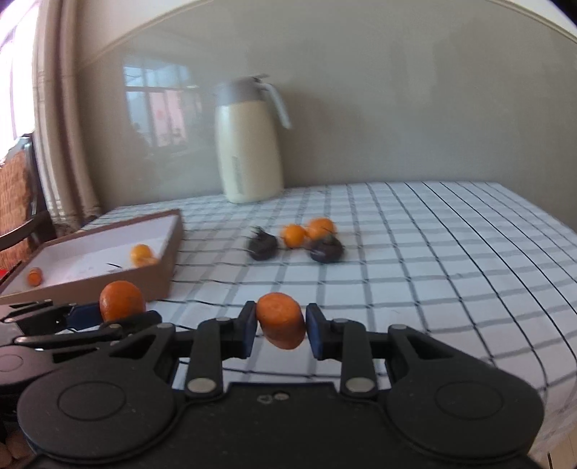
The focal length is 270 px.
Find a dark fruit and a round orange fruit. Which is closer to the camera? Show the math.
Dark fruit: at (263, 245), depth ≈ 33.7 cm
Round orange fruit: at (121, 297), depth ≈ 16.4 cm
Depths: 16.4 < 33.7
Closer: round orange fruit
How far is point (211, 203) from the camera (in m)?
0.61
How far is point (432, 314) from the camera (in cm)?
20.8
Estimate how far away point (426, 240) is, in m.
0.33
